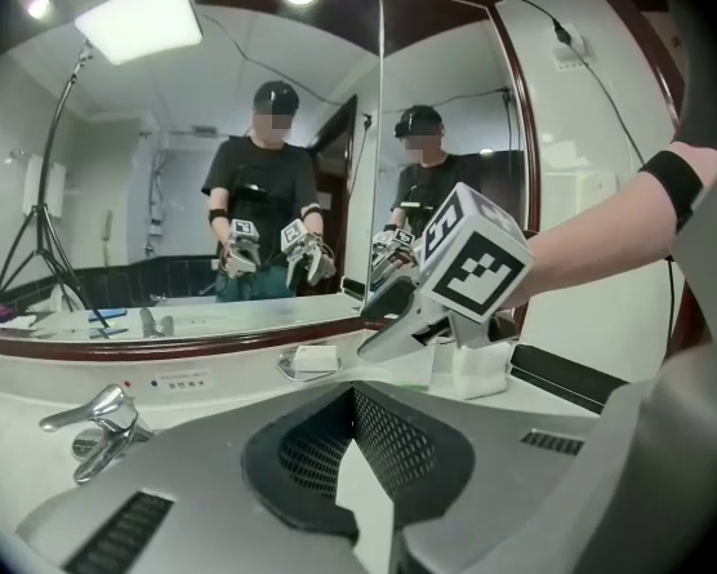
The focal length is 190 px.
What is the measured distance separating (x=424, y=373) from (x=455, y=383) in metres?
0.083

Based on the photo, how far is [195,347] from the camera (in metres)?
0.245

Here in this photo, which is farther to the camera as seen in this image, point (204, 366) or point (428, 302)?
point (204, 366)

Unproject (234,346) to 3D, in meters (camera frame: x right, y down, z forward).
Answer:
(-0.206, 0.100, 0.281)

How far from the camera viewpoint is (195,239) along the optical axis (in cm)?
172.0

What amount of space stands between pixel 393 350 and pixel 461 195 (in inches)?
6.25

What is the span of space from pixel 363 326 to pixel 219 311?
0.634 metres

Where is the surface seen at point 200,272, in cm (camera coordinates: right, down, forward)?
(-182.6, -16.0, 185.6)

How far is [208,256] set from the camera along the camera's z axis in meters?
1.852

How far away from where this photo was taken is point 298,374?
0.939ft

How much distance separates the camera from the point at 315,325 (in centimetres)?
36.4

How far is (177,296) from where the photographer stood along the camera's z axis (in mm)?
1759

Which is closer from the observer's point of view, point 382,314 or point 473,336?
point 473,336

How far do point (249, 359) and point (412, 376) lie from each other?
31.9 centimetres

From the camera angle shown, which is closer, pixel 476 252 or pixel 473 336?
pixel 476 252

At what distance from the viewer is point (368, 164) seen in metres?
0.811

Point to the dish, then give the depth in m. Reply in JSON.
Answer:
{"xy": [286, 369], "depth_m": 0.292}

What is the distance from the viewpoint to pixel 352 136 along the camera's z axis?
35.18 inches
